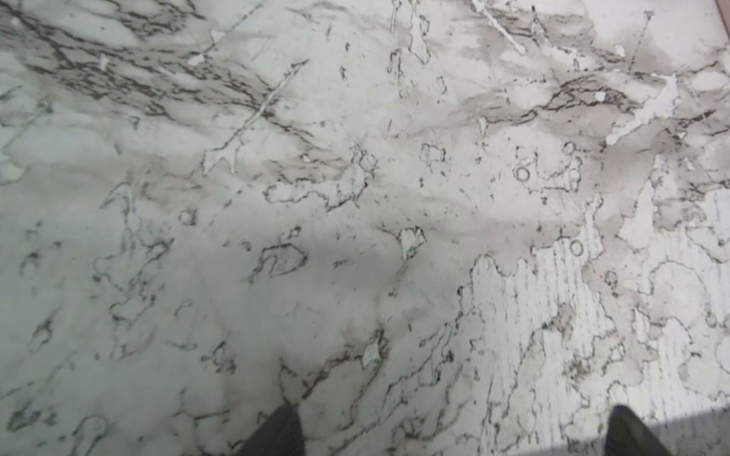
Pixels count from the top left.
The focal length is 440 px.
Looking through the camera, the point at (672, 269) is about 14.8 cm away.
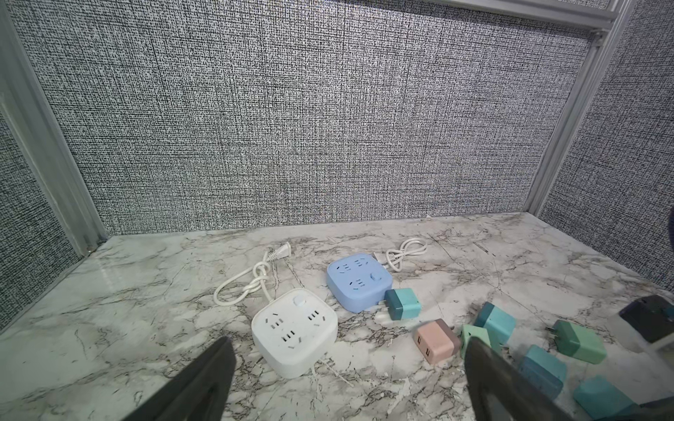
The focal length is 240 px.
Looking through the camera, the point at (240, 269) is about 44.4 cm away.
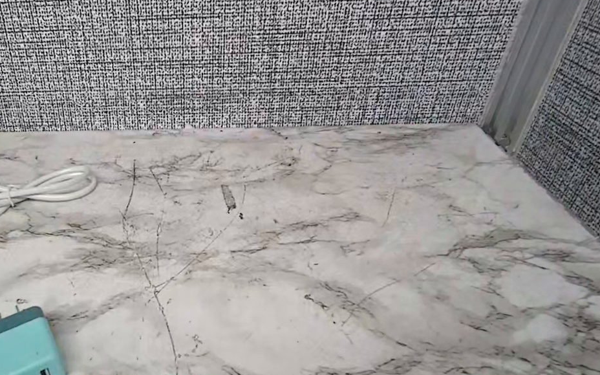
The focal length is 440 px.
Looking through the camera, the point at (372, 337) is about 29.9 cm away.
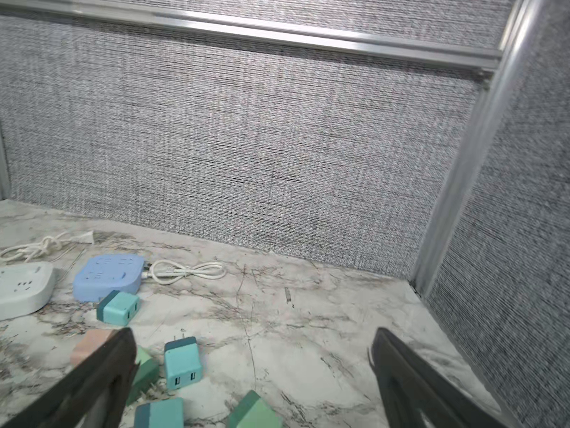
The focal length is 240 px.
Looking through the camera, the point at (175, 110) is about 56.7 cm away.
